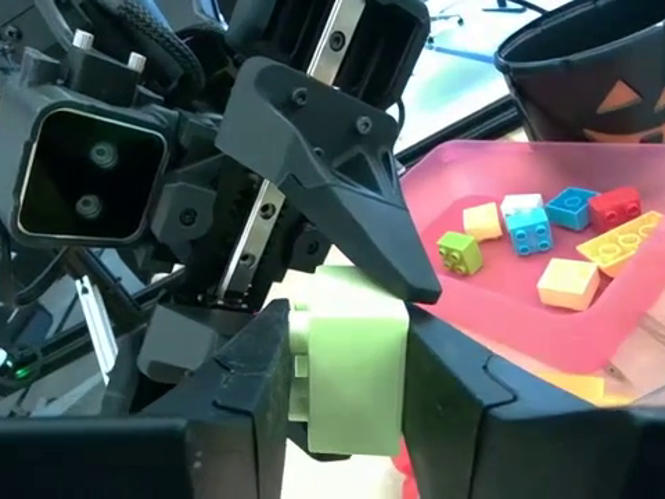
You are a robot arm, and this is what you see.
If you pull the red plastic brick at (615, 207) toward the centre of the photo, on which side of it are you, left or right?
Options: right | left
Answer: left
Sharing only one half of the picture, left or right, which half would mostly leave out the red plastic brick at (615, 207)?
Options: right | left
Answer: left
